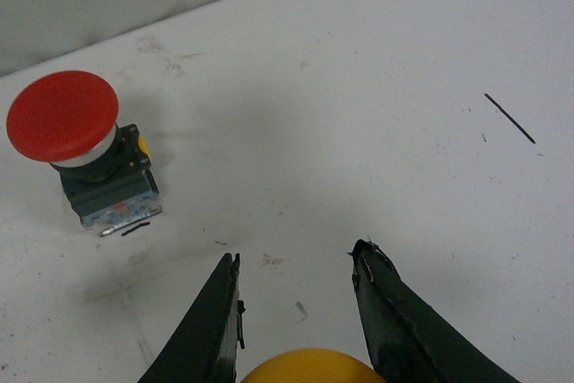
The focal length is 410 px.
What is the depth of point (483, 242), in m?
0.190
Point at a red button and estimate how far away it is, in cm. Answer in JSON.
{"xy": [65, 111], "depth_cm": 14.0}
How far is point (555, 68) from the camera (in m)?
0.241
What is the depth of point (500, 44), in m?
0.251
